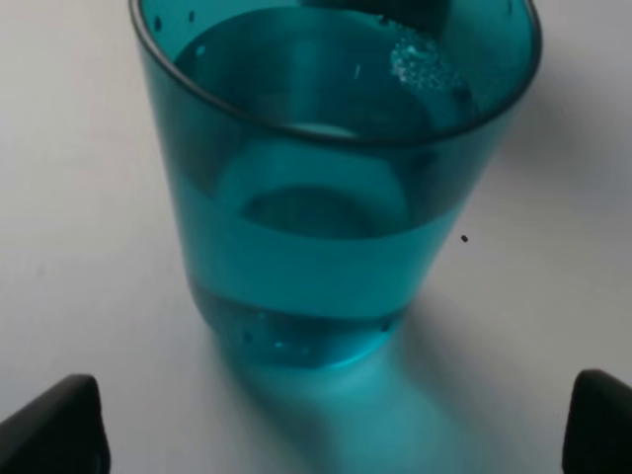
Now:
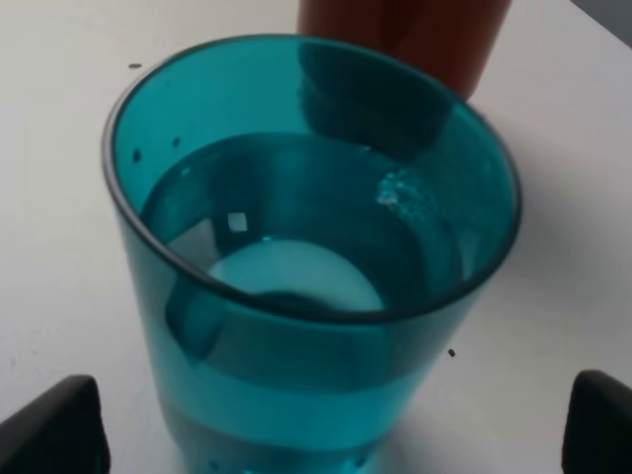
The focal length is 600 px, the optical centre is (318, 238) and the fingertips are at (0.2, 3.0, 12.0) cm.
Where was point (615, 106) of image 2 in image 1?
out of view
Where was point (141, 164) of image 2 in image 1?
[163, 34]
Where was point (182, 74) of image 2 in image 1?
out of view
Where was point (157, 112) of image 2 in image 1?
out of view
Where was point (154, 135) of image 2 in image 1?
[171, 6]
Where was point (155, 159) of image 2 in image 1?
[174, 31]
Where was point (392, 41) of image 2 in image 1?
out of view
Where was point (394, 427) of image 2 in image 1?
[414, 300]
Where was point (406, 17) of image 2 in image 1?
out of view
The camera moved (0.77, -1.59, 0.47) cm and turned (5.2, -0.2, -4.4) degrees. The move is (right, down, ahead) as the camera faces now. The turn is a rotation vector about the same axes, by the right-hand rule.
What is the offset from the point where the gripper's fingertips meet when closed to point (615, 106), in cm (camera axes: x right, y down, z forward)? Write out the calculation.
In image 1: out of view, so can't triangulate
Estimated depth ≈ 29.3 cm
Right of the camera ≈ 14.3 cm
Down from the camera ≈ -6.4 cm
From the fingertips = (right, down, depth) - fingertips = (14.3, -6.4, 29.3) - (0.2, 3.0, 12.0) = (14.1, -9.4, 17.3) cm
Between the fingers? no
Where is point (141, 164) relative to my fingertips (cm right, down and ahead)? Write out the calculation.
In image 1: (163, 34)
Lens distortion: small
Without the rotation = (163, 34) rotated by (-5.2, 0.2, 4.4) degrees = (183, 82)
Disparity in y = 82 - 164 = -82 px
Pixels from centre = 82 - 238 = -156 px
Depth = (focal length · move down - pixels from centre · move ahead) / disparity = (600 · (-1.59) - (-156) · 0.47) / (-82) = (-954 - (-73.32)) / (-82) = -880.68 / (-82) = 10.7 cm
Right of the camera = (x - centre x) · depth / focal length = (141 - 318) · 10.7 / 600 = -3.2 cm
Down from the camera = (y - centre y) · depth / focal length = (164 - 238) · 10.7 / 600 = -1.3 cm
From the fingertips = (right, down, depth) - fingertips = (-3.2, -1.3, 10.7) - (0.2, 3.0, 12.0) = (-3.4, -4.3, -1.3) cm
Between the fingers? no
